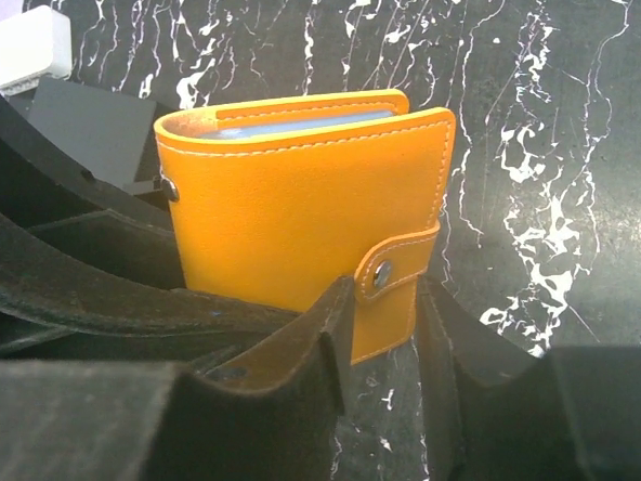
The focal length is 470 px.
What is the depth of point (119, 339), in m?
0.11
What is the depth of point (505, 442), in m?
0.05
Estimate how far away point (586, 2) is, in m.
0.34
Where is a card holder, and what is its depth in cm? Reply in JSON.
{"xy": [305, 177], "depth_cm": 11.7}
